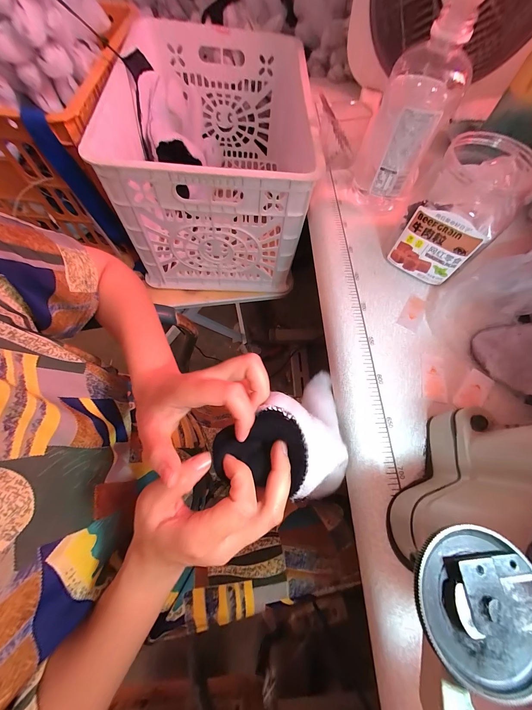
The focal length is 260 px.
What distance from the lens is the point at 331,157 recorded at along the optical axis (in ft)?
1.491

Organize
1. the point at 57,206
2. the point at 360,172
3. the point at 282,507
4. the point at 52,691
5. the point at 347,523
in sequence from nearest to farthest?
the point at 282,507 < the point at 52,691 < the point at 347,523 < the point at 360,172 < the point at 57,206

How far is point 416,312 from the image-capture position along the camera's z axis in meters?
0.343

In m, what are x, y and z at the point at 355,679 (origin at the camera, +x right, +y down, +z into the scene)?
(0.220, 0.794, 0.634)

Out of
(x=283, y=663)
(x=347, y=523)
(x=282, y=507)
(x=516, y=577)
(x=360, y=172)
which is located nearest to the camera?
(x=516, y=577)

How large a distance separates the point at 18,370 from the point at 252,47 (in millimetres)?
748

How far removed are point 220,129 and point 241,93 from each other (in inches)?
3.73

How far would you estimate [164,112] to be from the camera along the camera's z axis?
0.565m

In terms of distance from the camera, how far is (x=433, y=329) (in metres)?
0.334

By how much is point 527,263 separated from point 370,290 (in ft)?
0.592

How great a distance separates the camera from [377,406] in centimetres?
29.4

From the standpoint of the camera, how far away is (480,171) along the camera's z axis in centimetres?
26.2

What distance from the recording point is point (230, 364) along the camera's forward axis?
0.709 feet

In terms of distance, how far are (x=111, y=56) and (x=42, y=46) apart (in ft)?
0.346

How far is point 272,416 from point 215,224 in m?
0.369

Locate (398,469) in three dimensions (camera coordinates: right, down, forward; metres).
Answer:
(0.137, 0.120, 0.269)

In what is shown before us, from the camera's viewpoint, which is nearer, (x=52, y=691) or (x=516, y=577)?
(x=516, y=577)

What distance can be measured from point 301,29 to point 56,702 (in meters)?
1.067

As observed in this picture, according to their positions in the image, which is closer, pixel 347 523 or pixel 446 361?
pixel 446 361

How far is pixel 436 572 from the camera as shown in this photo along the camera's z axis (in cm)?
12.0

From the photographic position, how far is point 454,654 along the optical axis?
108mm

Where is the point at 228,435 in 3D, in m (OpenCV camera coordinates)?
(-0.030, 0.065, 0.207)

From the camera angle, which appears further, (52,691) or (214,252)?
(214,252)
